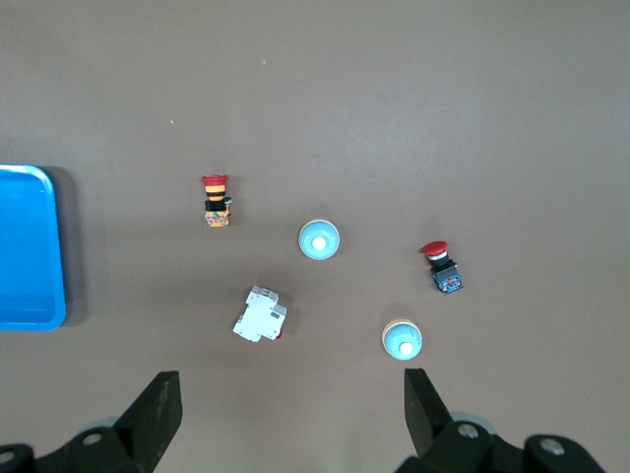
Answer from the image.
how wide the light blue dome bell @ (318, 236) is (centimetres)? ~6 cm
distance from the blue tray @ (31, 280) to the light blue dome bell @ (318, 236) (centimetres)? ~48 cm
